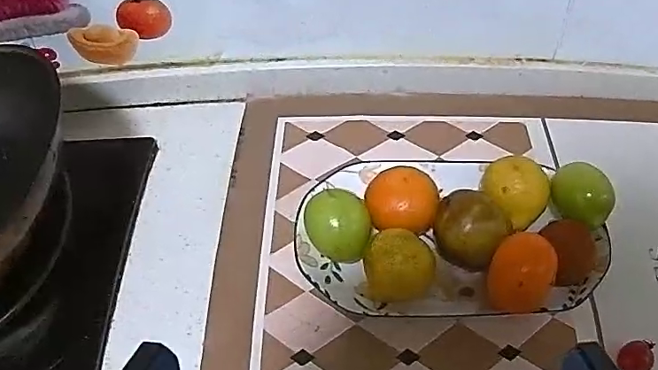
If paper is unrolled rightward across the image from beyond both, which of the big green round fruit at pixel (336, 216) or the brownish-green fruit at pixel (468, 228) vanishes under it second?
The brownish-green fruit.
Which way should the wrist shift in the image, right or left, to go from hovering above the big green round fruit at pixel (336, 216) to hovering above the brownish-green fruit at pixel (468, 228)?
Right.
